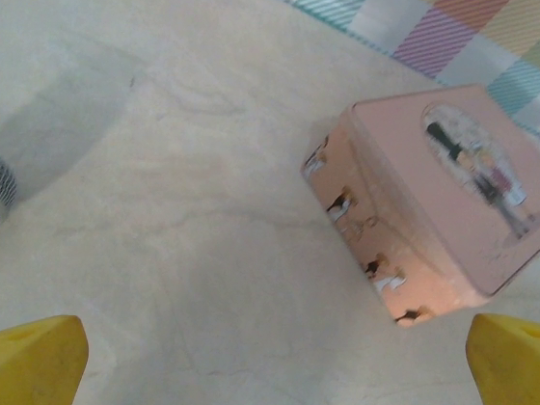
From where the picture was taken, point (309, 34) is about 49.6cm away.
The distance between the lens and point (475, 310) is 36.8cm.
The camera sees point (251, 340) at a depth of 26.1cm.
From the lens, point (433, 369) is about 31.2cm away.
